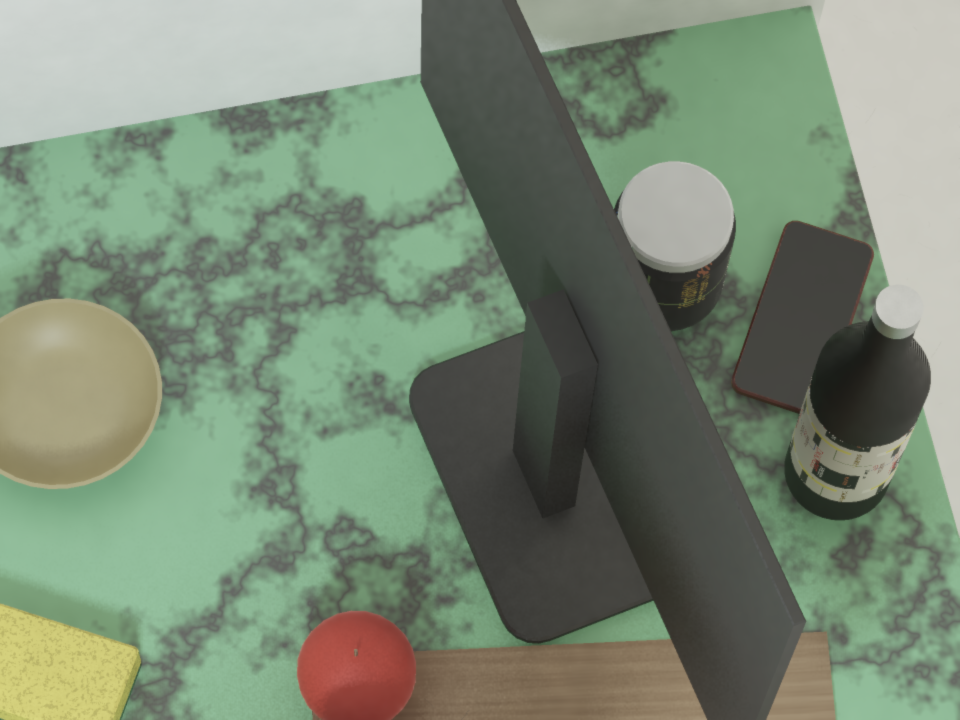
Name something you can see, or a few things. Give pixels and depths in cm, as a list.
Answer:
- bottle [860, 410]: 205.1 cm
- jar [679, 237]: 218.2 cm

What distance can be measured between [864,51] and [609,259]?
160.5cm

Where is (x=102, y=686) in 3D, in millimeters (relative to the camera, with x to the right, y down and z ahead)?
(-256, 222, 2139)

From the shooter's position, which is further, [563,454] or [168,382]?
[168,382]

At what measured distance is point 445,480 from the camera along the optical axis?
7.302 ft

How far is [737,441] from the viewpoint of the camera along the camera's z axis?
225.3cm

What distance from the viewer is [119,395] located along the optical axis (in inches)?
88.54

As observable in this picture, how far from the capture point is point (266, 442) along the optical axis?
7.361ft

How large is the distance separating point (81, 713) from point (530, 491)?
1.152 ft

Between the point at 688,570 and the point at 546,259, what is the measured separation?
0.225 meters

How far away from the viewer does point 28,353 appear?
2.255 metres

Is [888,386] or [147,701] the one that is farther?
[147,701]

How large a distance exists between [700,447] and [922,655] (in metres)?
0.475

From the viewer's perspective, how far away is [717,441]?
1.765 meters

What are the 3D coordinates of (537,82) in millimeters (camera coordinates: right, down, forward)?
(34, -163, 1854)

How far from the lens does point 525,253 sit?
207.4 cm

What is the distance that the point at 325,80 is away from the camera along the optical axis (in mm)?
2334

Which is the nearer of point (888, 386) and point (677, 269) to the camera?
point (888, 386)
